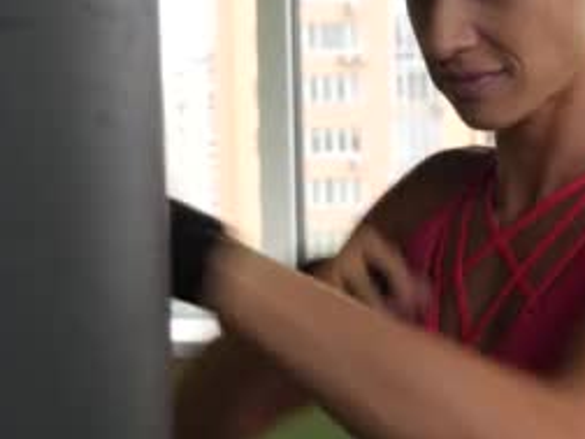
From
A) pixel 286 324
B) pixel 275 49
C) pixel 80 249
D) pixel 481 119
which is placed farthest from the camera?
pixel 275 49

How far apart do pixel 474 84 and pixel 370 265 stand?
1.06ft

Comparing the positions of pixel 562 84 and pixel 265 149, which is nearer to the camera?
pixel 562 84

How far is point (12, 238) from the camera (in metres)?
0.36

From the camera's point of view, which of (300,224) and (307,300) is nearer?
(307,300)

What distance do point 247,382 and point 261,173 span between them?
2298mm

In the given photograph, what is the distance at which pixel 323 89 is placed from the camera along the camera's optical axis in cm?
355

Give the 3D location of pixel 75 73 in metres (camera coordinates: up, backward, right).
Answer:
(0.03, -0.37, -0.04)

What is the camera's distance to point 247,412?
1.33 meters

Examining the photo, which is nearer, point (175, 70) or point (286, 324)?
point (286, 324)

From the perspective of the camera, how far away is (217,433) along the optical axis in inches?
52.6

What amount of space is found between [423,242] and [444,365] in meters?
0.74

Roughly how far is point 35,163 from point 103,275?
30 millimetres

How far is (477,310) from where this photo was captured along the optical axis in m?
1.44

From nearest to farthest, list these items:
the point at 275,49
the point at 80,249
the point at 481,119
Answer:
the point at 80,249, the point at 481,119, the point at 275,49

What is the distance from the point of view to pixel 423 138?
11.3 feet

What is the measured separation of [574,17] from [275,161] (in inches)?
88.9

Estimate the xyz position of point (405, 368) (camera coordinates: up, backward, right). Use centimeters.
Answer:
(-6, -76, 4)

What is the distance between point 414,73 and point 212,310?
9.10 feet

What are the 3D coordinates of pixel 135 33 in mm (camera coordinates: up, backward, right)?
(37, -383, -31)

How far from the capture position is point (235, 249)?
70 cm

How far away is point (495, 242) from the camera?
57.3 inches

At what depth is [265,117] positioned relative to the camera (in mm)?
3574
